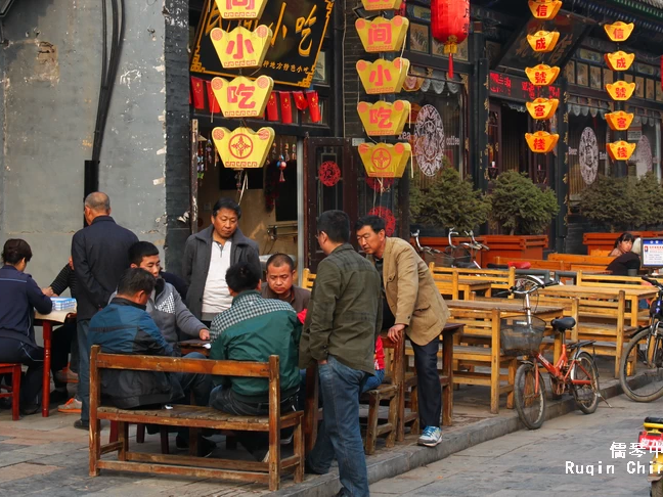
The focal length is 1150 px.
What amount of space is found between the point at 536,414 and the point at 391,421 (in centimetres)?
179

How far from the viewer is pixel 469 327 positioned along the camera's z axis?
9839 mm

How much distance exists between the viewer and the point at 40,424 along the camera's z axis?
8910 millimetres

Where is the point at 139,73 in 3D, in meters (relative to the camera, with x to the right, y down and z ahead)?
(-1.90, -1.74, 11.51)

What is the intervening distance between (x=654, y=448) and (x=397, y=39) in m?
8.83

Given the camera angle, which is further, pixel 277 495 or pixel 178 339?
pixel 178 339

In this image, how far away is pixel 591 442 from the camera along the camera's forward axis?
28.8 ft

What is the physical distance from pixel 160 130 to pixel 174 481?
5.24 m

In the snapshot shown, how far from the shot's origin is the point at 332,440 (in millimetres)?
6849

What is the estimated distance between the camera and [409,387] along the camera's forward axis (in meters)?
8.45

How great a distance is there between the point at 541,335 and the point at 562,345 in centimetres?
65

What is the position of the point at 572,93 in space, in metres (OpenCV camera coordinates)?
(4.72, -3.04, 22.56)

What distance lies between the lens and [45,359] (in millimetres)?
9129

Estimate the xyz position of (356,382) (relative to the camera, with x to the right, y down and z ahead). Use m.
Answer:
(0.15, 0.79, 6.80)

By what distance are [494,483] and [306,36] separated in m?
7.74

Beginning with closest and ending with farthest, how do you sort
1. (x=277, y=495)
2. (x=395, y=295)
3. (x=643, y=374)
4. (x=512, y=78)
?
(x=277, y=495) < (x=395, y=295) < (x=643, y=374) < (x=512, y=78)

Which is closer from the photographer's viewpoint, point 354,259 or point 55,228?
point 354,259

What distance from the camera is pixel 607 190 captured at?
2247 centimetres

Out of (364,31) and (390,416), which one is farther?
(364,31)

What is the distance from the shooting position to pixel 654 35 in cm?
2539

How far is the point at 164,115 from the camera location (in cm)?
1149

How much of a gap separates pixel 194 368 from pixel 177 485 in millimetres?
738

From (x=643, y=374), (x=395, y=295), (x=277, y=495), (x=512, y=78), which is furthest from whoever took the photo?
(x=512, y=78)
